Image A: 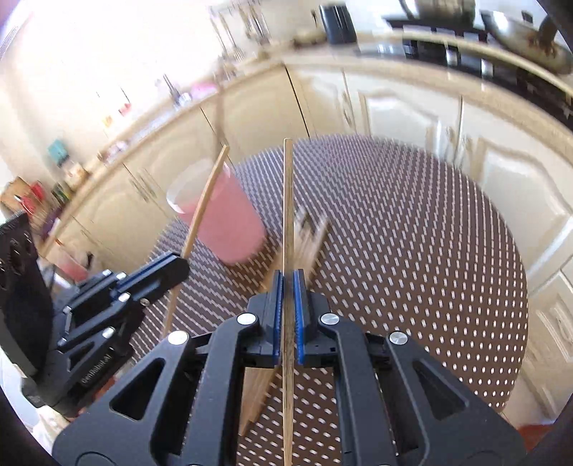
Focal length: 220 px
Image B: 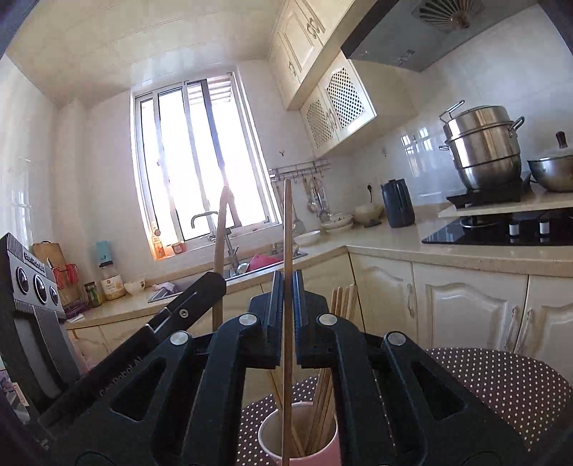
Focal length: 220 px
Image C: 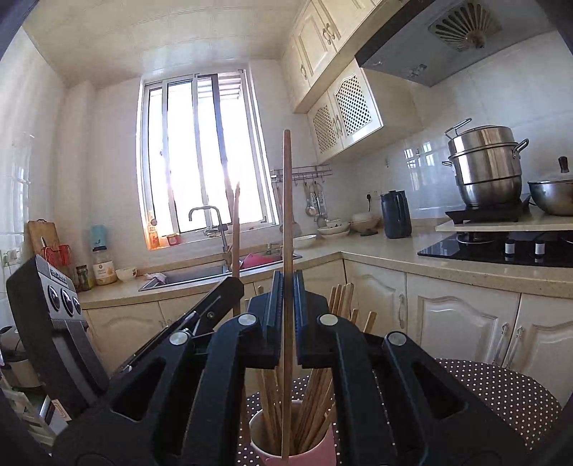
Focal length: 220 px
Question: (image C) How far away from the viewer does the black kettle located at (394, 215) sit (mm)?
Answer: 947 mm

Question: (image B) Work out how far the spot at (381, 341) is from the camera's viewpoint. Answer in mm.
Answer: 66 mm

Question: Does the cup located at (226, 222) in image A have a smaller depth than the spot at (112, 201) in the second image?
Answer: yep

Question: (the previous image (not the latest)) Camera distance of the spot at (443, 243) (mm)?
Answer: 533 mm

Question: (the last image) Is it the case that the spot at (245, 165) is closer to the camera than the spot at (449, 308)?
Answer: nope

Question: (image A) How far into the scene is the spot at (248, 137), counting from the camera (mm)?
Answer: 952 mm

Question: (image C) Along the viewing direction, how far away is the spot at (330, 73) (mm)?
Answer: 1038 mm

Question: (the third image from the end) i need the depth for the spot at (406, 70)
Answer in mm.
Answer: 333 mm

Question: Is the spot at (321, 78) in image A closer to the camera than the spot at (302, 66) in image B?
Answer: yep

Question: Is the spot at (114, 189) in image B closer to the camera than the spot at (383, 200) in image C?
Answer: nope

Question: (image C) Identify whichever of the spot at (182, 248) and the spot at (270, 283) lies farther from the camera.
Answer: the spot at (182, 248)

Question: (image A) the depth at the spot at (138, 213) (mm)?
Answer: 883 mm

